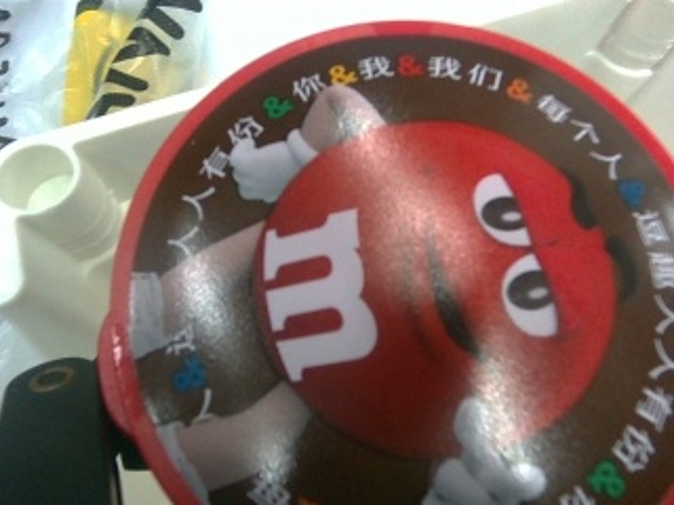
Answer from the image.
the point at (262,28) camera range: 21.6 centimetres.
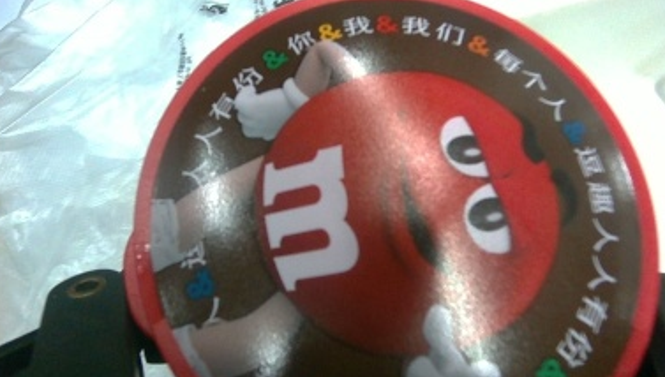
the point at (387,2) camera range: 4.7 centimetres.
